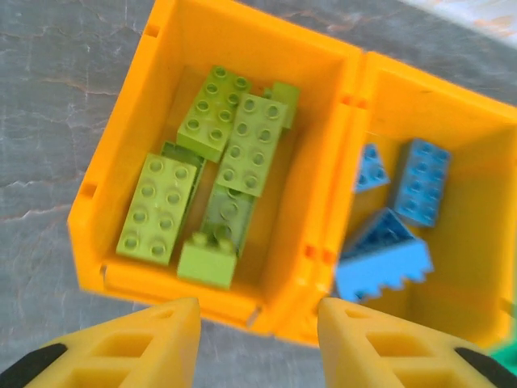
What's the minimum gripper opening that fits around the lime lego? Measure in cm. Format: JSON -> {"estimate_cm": 3.2}
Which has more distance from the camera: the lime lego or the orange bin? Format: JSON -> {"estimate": "lime lego"}
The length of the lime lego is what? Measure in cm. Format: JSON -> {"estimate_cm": 6.5}
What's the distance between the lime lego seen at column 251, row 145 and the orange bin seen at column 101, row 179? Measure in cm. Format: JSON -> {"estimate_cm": 9.6}
